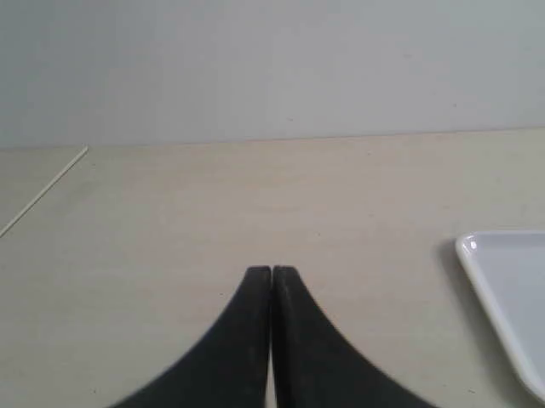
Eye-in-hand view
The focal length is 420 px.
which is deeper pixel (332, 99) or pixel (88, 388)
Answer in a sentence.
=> That's pixel (332, 99).
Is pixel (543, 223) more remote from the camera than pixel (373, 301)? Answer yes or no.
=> Yes.
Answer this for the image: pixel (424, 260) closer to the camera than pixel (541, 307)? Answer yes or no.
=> No.
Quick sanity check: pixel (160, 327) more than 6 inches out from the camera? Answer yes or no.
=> Yes.
